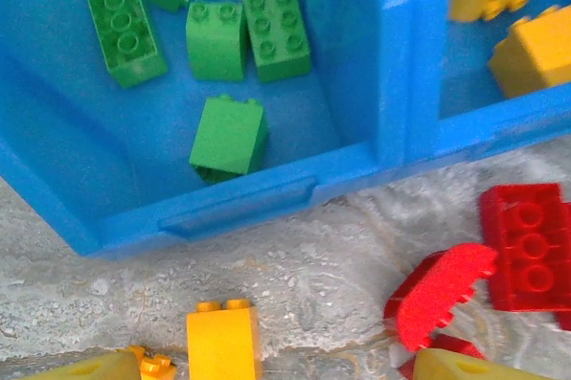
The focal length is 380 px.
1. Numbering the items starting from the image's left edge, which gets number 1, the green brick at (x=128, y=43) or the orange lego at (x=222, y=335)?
the green brick
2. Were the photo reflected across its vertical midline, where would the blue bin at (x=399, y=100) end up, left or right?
left
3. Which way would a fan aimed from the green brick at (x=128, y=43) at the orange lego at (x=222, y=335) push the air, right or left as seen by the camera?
right
